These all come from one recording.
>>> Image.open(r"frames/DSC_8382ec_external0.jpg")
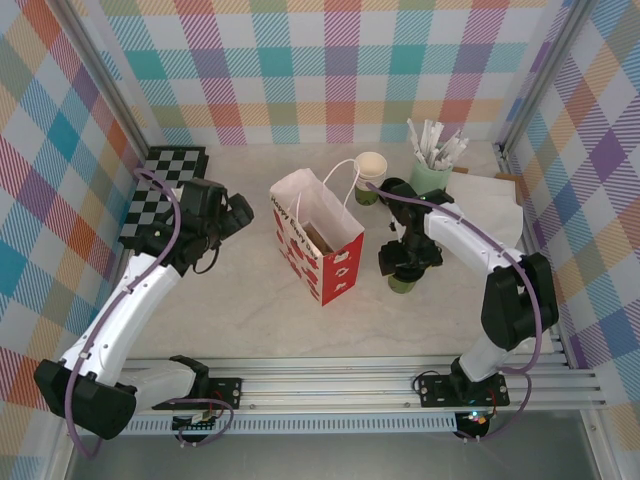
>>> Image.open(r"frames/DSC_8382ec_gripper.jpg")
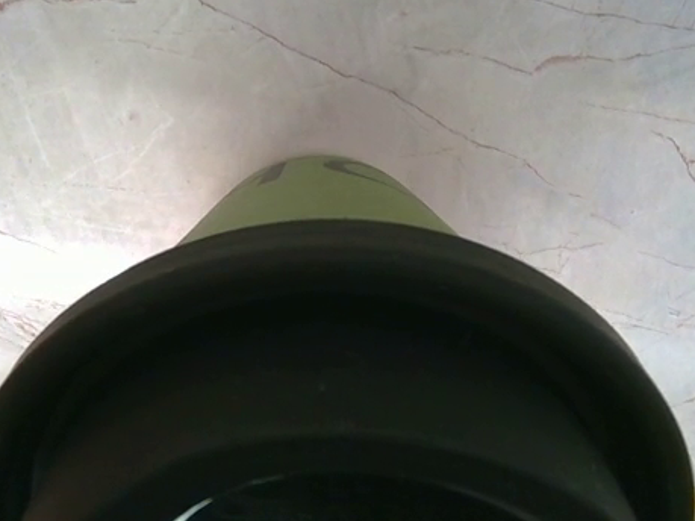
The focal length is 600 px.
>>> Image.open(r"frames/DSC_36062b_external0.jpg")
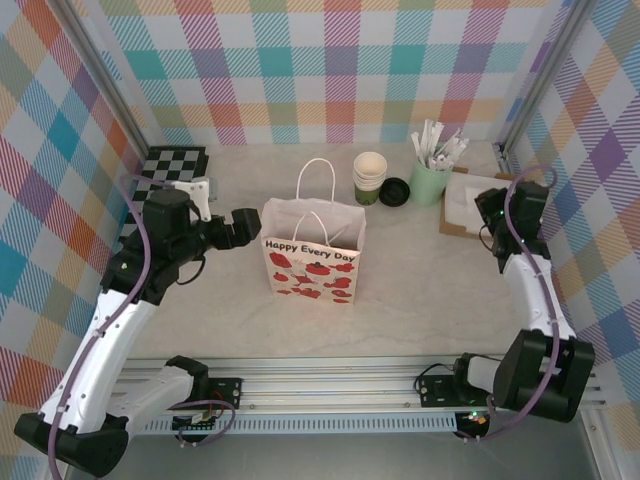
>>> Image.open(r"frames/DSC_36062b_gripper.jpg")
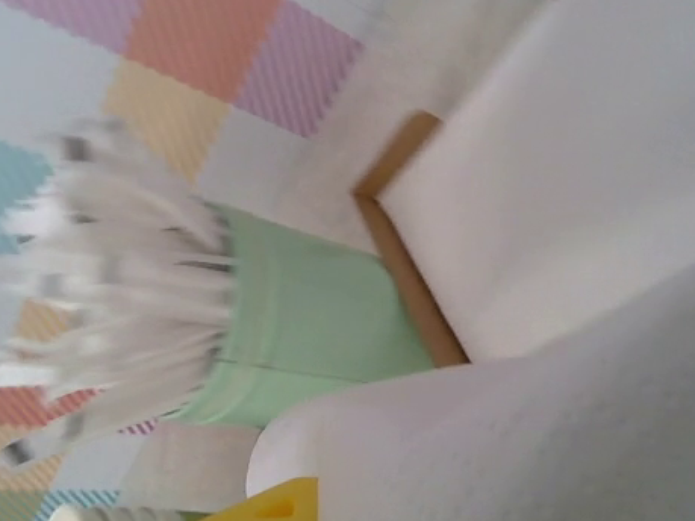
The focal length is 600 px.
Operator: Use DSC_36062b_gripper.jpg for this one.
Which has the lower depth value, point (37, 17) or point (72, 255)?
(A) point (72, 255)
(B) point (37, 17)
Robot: A
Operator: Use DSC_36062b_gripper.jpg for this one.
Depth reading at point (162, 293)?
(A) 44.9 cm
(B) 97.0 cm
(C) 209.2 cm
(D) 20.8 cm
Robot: D
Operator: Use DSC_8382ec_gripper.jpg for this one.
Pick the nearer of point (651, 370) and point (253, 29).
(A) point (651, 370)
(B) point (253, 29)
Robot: B
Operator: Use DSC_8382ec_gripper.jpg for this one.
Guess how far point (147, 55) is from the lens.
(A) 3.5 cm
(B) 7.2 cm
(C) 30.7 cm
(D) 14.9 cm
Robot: D
